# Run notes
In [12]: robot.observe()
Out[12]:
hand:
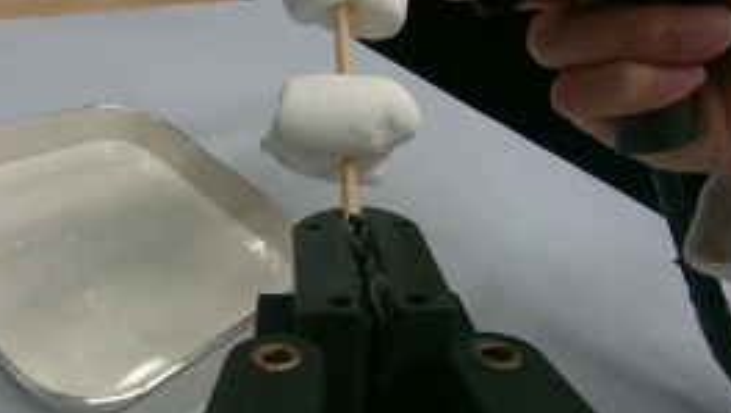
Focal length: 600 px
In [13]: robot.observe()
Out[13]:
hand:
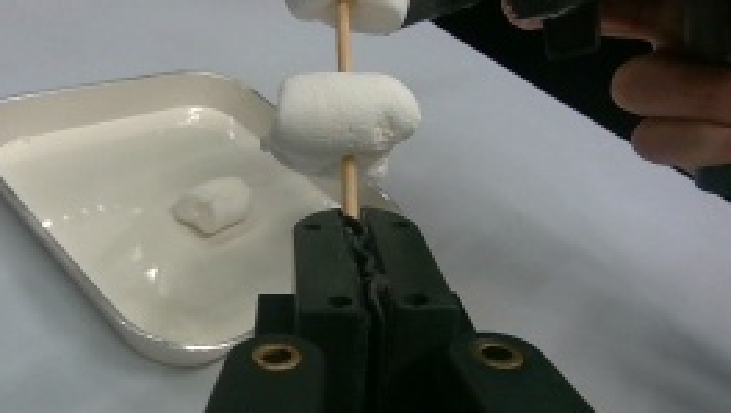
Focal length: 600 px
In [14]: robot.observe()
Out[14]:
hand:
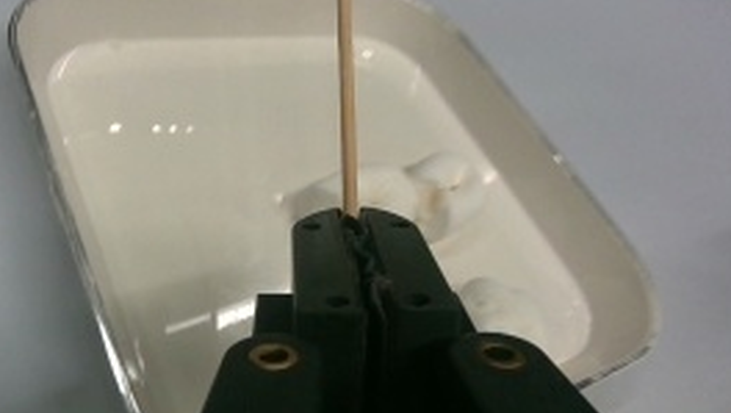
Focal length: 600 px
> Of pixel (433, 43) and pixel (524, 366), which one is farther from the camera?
pixel (433, 43)
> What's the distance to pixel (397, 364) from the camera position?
about 76 millimetres
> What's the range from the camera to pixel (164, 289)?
about 135 millimetres
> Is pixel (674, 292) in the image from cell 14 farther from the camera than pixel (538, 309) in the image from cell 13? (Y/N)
N
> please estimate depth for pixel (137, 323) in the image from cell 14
about 127 millimetres
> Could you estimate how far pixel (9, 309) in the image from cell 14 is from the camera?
about 118 millimetres
